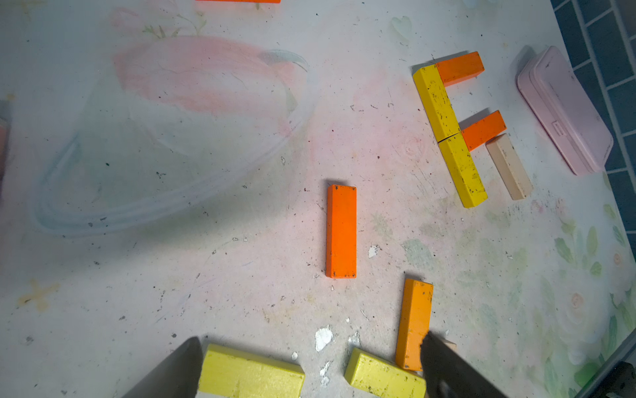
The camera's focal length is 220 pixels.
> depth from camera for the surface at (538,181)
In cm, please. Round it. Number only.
35
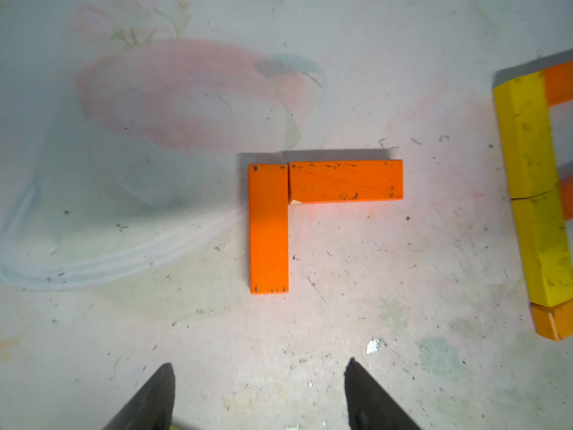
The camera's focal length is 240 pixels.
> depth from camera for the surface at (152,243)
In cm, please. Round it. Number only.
17
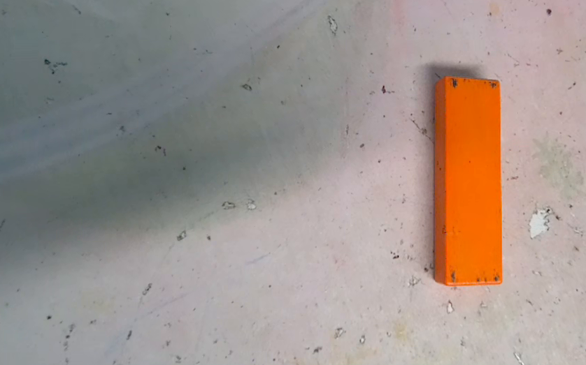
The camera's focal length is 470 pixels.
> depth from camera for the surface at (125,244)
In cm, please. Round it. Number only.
21
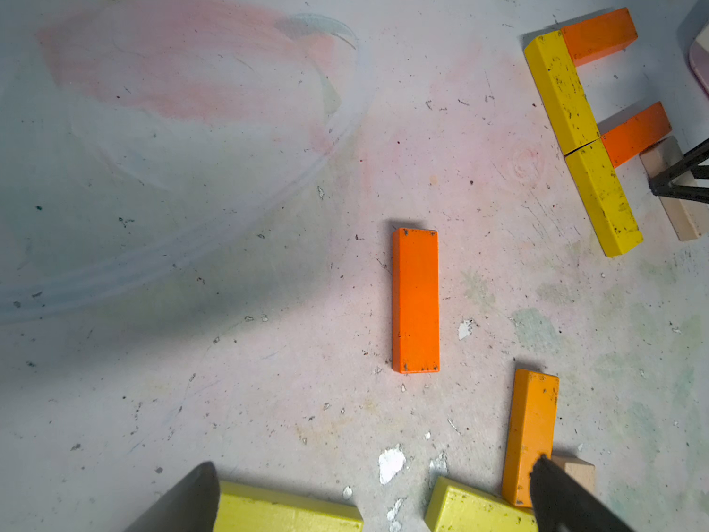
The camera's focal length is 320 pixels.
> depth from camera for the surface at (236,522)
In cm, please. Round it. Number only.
17
